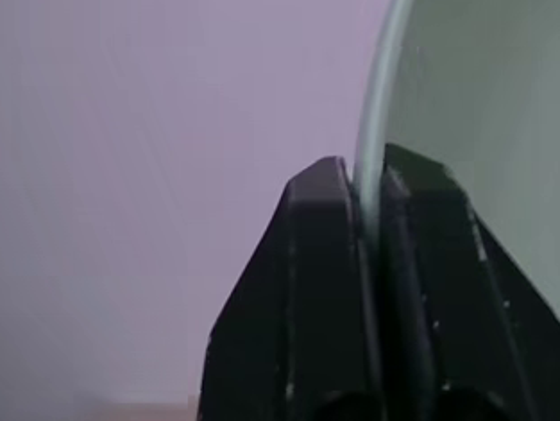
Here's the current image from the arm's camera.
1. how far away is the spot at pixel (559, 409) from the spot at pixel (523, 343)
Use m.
~0.006 m
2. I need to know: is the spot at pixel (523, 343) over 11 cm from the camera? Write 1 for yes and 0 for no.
0
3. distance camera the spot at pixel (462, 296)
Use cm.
Close to 6.7 cm.
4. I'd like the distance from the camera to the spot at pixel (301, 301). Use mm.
I'd estimate 67 mm.
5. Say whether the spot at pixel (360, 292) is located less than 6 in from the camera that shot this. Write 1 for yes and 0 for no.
1
